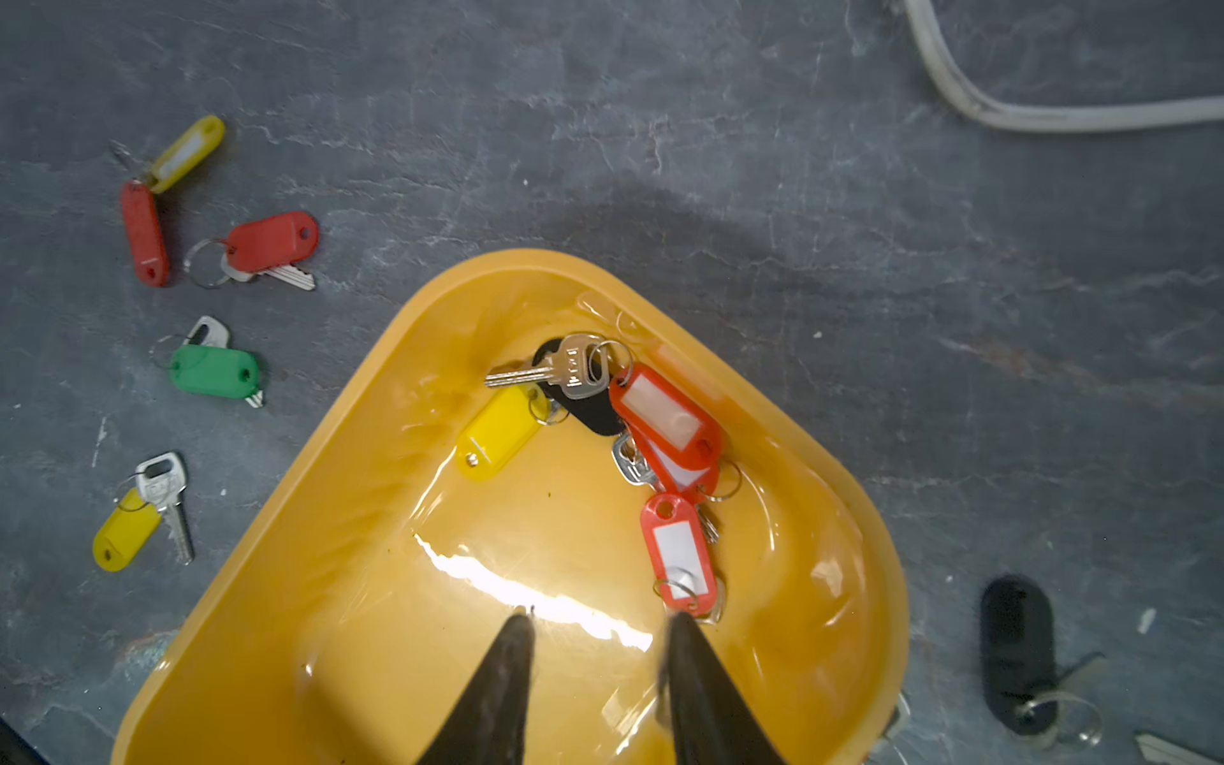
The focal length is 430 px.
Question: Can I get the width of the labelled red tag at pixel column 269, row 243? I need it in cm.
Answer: 2 cm

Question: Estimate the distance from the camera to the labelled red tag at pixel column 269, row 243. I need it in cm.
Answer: 21 cm

